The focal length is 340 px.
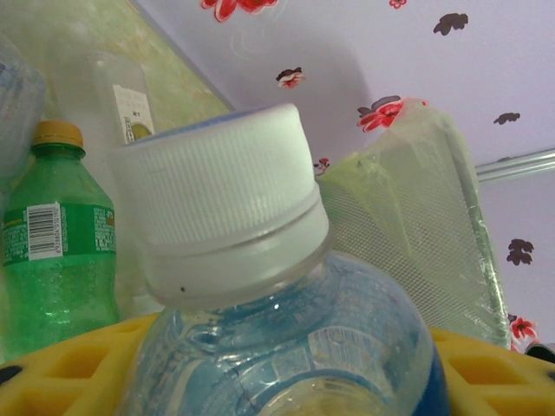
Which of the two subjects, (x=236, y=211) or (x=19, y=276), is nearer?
(x=236, y=211)

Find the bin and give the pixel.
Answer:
(408,234)

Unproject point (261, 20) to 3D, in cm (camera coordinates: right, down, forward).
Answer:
(-2.1, -24.3, 43.8)

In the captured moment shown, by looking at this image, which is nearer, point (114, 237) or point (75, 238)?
point (75, 238)

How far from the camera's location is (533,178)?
726 millimetres

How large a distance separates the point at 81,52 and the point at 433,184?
335mm

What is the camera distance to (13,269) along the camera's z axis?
7.46 inches

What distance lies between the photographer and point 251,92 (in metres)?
0.55

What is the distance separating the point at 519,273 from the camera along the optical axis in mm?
677

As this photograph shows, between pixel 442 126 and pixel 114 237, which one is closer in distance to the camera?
pixel 114 237

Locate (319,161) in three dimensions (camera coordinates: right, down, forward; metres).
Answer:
(0.090, -0.099, 0.730)

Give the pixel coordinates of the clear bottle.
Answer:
(286, 347)

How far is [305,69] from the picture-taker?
51.2cm

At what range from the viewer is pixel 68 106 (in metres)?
0.26

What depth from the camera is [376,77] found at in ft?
1.74

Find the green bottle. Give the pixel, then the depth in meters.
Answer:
(52,260), 0.190 meters

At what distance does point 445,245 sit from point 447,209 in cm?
3.1

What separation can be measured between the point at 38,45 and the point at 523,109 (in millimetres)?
714

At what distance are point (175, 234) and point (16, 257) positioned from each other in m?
0.18

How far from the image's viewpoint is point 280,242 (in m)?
0.07
